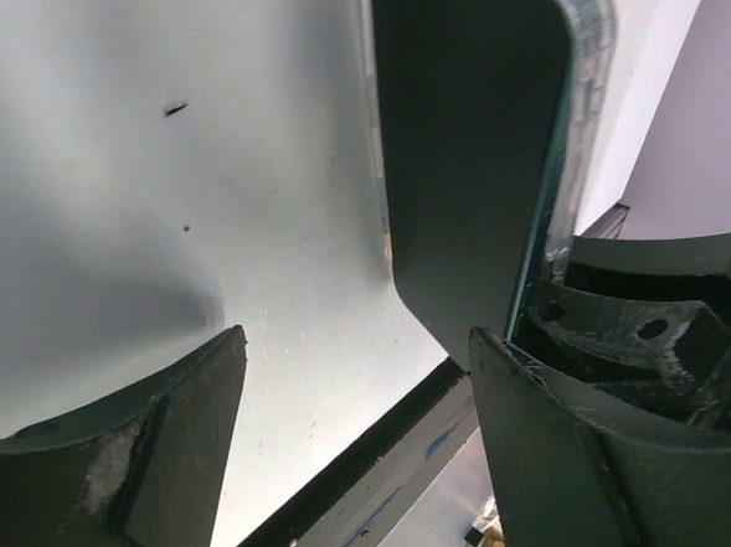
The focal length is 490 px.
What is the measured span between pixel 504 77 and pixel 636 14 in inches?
13.48

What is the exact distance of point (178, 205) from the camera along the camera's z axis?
12.4 centimetres

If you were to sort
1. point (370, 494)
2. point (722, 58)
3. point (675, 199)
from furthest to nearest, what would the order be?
point (675, 199) → point (722, 58) → point (370, 494)

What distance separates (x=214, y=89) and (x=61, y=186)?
42mm

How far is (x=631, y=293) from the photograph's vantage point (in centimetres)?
15.1

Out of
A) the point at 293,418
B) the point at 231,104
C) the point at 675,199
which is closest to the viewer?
the point at 231,104

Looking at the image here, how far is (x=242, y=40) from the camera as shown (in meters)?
0.119

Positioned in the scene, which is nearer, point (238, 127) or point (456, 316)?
point (238, 127)

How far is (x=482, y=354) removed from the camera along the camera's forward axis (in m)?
0.130

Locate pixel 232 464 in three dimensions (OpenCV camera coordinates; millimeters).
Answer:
(-53, 76, 190)

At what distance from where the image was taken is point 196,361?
111 mm

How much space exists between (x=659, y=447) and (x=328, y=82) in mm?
129

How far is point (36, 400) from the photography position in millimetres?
114

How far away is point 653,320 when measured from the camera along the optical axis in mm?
128

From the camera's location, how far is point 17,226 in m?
0.096

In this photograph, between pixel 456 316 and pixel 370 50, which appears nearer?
pixel 370 50

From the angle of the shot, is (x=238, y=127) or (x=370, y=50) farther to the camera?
(x=370, y=50)

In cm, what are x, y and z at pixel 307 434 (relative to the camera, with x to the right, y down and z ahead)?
(-2.8, 7.7, 23.0)

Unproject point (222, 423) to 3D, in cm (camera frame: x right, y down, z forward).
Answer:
(-3.7, 3.9, 12.3)

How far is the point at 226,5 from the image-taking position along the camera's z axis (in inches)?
4.42

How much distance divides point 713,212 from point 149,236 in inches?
30.36

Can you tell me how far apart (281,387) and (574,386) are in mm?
128

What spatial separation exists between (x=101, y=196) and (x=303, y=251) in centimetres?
7.5
